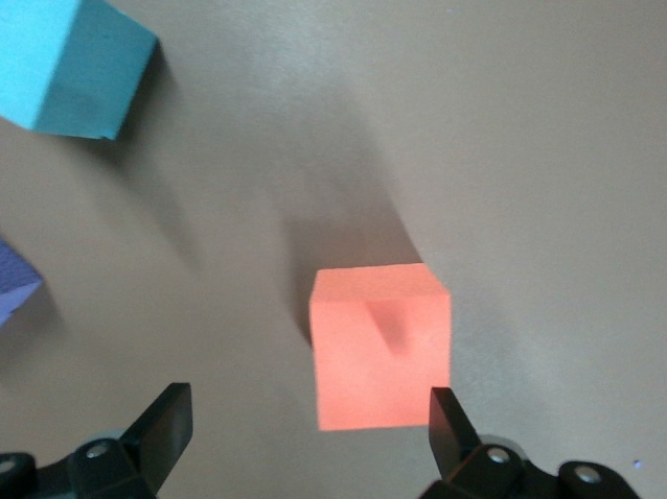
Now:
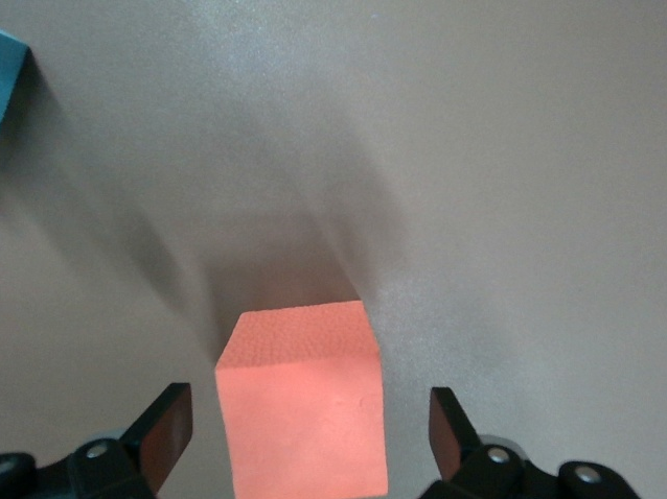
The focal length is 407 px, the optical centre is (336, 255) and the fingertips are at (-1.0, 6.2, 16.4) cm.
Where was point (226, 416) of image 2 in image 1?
[316, 344]
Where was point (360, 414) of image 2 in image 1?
[430, 349]
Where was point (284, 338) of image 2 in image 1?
[363, 285]
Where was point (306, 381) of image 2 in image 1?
[385, 317]
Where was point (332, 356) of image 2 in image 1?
[408, 297]
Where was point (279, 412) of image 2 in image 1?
[361, 344]
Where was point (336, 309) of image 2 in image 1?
[402, 268]
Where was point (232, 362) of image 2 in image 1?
[323, 299]
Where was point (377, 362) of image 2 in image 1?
[447, 304]
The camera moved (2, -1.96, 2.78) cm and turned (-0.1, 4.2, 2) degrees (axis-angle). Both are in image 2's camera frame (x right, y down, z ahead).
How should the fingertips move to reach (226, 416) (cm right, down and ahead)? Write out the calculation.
Match in image 1: (316, 344)
Lens distortion: small
Corrected for the turn = (316, 344) rotated by (0.1, -4.2, -2) degrees = (289, 345)
Disparity in y = 345 - 416 = -71 px
Pixels from centre = 345 - 255 = 90 px
Depth = (focal length * move down - pixels from centre * move ahead) / disparity = (407 * (-1.96) - 90 * 2.78) / (-71) = (-797.72 - 250.2) / (-71) = -1047.92 / (-71) = 14.8 cm
Right of the camera = (x - centre x) * depth / focal length = (226 - 336) * 14.8 / 407 = -4.0 cm
Down from the camera = (y - centre y) * depth / focal length = (416 - 255) * 14.8 / 407 = 5.9 cm
From the fingertips = (right, down, depth) - fingertips = (-4.0, 5.9, 14.8) - (-1.0, 6.2, 16.4) = (-3.0, -0.3, -1.6) cm
Between the fingers? maybe
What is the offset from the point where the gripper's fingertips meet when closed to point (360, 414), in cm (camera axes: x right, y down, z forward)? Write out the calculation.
Match in image 1: (430, 349)
Lens distortion: small
Corrected for the turn = (430, 349) rotated by (0.1, -4.2, -2) degrees = (402, 344)
Disparity in y = 344 - 414 = -70 px
Pixels from centre = 344 - 255 = 89 px
Depth = (focal length * move down - pixels from centre * move ahead) / disparity = (407 * (-1.96) - 89 * 2.78) / (-70) = (-797.72 - 247.42) / (-70) = -1045.14 / (-70) = 14.9 cm
Right of the camera = (x - centre x) * depth / focal length = (360 - 336) * 14.9 / 407 = 0.9 cm
Down from the camera = (y - centre y) * depth / focal length = (414 - 255) * 14.9 / 407 = 5.8 cm
From the fingertips = (right, down, depth) - fingertips = (0.9, 5.8, 14.9) - (-1.0, 6.2, 16.4) = (1.9, -0.4, -1.5) cm
Between the fingers? yes
